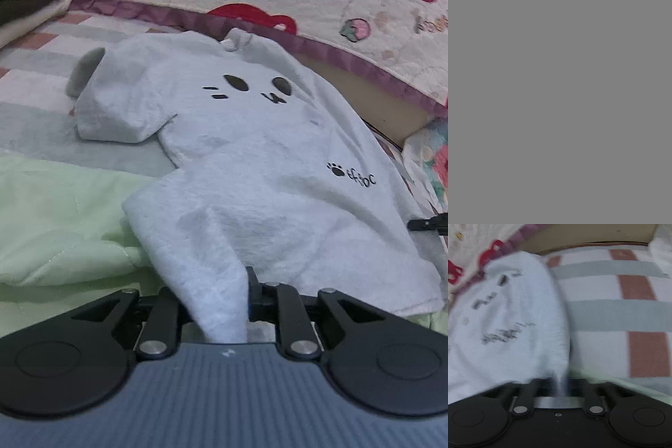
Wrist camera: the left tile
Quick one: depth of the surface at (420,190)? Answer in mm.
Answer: 549
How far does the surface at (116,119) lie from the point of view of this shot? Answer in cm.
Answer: 20.4
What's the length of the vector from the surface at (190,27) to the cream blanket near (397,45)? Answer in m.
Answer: 0.470
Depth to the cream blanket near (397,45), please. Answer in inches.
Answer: 15.2
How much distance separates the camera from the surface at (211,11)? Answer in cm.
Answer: 40.4
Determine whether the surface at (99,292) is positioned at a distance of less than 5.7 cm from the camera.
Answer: no
